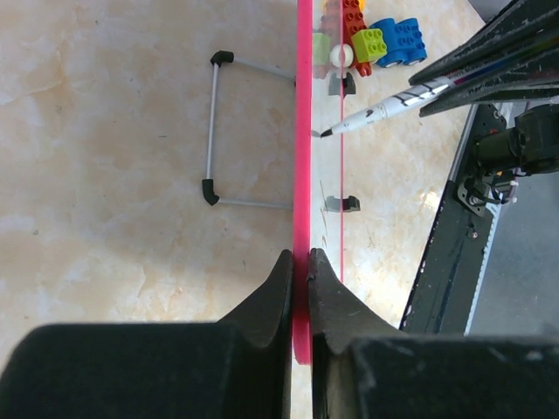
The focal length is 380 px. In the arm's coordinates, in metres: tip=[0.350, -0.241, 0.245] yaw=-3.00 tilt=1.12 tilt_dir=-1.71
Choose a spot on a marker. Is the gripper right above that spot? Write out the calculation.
Marker: pixel (421, 93)
Going straight down, the gripper lands at: (178, 266)
Error right in the image ≈ 0.063 m
Error up in the image ≈ 0.083 m
Image right, in the arm's axes = (cos(yaw), sin(yaw)) = (cos(-3.00), sin(-3.00)) = (-0.990, -0.141)
Image up, in the arm's axes = (-sin(yaw), cos(yaw)) = (0.141, -0.990)
Move = error right × image right + error up × image up = 0.063 × (-0.990, -0.141) + 0.083 × (0.141, -0.990) = (-0.051, -0.091) m
Goal = tip + move = (0.350, -0.241) + (-0.051, -0.091) = (0.299, -0.332) m
Distance to move = √((-0.051)² + (-0.091)²) = 0.104 m
Lined up (within 0.02 m)? 0.104 ≥ 0.02, so no
